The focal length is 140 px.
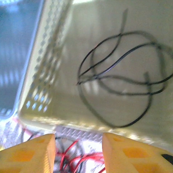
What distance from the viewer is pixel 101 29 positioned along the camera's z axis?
284mm

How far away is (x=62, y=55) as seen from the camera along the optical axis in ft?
0.949

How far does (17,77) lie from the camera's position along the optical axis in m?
0.308

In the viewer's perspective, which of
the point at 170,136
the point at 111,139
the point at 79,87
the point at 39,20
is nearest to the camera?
the point at 111,139

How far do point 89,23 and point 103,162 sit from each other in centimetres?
26.2

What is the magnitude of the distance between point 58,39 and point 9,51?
0.492 feet

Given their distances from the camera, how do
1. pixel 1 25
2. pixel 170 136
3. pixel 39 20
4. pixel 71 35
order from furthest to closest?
pixel 1 25, pixel 71 35, pixel 39 20, pixel 170 136

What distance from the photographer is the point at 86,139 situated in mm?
158

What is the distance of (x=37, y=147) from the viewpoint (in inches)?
2.73

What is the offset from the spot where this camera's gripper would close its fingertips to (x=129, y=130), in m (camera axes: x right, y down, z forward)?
(0.072, 0.033, 0.132)

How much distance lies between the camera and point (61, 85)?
273 millimetres

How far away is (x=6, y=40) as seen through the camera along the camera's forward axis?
348mm

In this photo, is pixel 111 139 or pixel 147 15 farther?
pixel 147 15

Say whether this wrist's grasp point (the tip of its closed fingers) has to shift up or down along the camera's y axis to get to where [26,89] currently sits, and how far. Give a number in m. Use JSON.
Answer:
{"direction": "up", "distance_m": 0.032}

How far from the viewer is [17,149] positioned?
2.70 inches

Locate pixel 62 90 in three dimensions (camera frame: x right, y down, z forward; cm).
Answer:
(-4.6, 0.7, 27.0)

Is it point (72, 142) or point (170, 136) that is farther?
point (72, 142)

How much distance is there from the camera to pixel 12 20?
363 millimetres

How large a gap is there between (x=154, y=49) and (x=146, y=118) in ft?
0.382

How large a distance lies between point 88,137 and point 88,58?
161mm

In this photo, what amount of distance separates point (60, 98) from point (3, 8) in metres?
0.309

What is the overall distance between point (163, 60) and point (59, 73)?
0.187 metres

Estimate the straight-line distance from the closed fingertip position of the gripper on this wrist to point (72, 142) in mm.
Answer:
164

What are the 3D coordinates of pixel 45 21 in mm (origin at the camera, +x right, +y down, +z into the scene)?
(-69, -109, 231)

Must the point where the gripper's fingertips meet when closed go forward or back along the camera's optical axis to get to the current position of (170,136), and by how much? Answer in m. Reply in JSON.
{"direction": "forward", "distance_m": 0.088}

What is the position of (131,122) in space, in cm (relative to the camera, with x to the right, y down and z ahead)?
(7.1, 5.7, 22.7)

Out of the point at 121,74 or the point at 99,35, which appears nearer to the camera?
the point at 121,74
